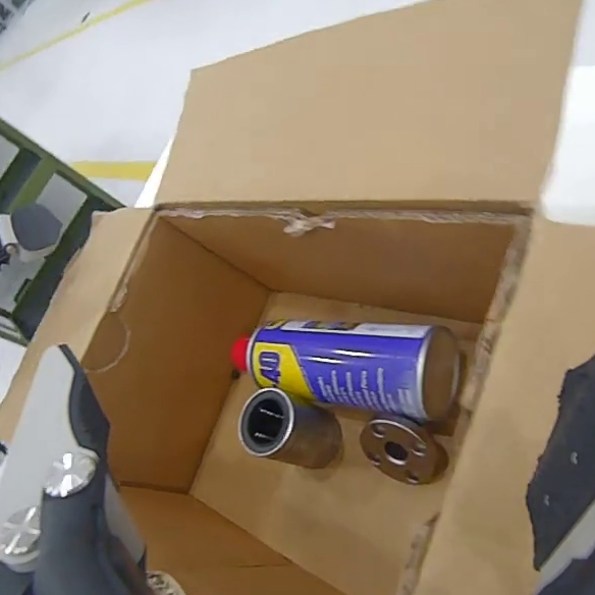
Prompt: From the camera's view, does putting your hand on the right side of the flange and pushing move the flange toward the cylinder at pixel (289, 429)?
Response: yes

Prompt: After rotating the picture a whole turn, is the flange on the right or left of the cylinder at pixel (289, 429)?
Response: right

